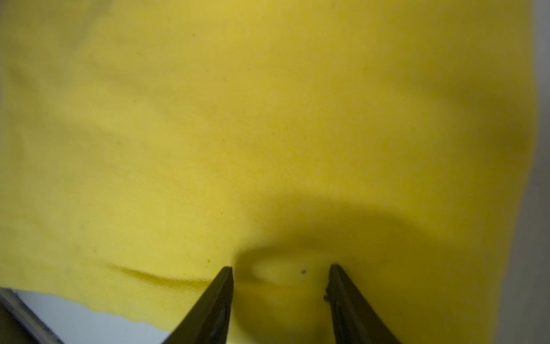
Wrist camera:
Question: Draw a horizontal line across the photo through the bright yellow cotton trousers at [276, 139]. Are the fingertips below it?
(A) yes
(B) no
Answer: (A)

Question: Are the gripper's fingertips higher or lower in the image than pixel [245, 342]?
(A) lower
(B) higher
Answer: (B)

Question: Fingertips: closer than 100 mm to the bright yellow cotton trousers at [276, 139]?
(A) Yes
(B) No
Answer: (A)

